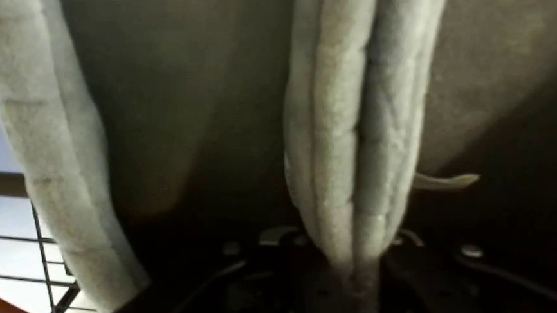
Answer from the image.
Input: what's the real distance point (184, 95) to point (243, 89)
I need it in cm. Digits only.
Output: 1.7
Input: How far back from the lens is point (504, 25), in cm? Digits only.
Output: 12.8
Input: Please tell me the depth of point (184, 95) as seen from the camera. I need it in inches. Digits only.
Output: 5.2
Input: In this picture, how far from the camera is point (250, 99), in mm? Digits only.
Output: 132
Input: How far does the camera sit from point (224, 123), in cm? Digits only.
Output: 13.6
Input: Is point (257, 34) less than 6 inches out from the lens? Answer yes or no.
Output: yes
